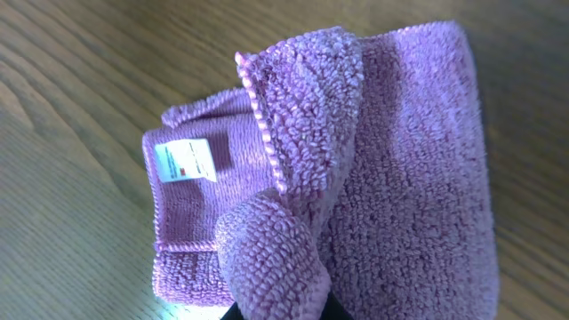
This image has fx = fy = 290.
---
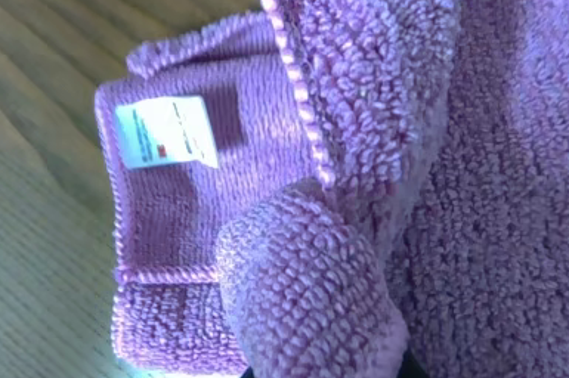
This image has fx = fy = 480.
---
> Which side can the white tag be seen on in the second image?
Left.
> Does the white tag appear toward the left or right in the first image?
Left.
